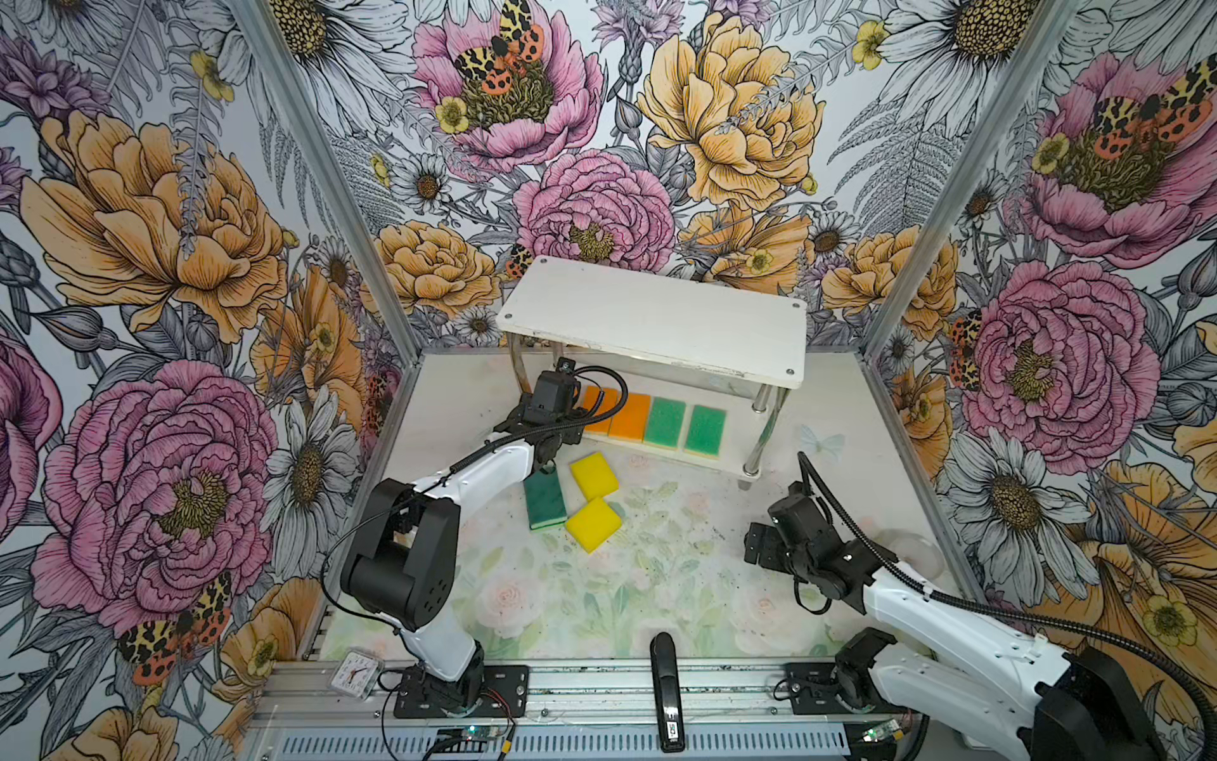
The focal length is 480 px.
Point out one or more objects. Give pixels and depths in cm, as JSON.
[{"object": "yellow sponge flat", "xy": [596, 521], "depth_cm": 93.4}, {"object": "black stapler", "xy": [664, 659], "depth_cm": 74.9}, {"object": "aluminium front rail", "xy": [735, 710], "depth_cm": 73.8}, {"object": "yellow sponge block", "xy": [596, 478], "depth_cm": 99.2}]
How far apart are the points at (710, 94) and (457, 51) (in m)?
0.430
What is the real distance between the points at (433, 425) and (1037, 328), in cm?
116.8
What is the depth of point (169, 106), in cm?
61.1
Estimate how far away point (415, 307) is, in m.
1.188
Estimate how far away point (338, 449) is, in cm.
96.5
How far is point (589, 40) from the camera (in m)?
0.786
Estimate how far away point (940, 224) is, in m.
0.990
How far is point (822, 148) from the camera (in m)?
0.907
